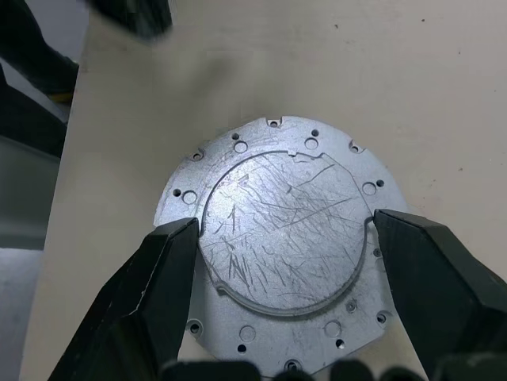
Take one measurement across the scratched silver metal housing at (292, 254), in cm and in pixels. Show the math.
Physical size ≈ 8.2 cm
Edges: (252, 122), (326, 365)
Size in pixels = √((326 − 252)² + (365 − 122)²) = 254 px
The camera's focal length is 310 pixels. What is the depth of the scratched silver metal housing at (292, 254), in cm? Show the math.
Depth = focal length × physical size ÷ size in pixels = 310 × 8.2 ÷ 254 = 10.0 cm
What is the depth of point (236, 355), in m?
0.089
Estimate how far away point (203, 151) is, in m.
0.113
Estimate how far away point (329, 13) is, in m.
0.178
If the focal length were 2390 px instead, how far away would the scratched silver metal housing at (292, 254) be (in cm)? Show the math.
Depth = focal length × physical size ÷ size in pixels = 2390 × 8.2 ÷ 254 = 77.2 cm
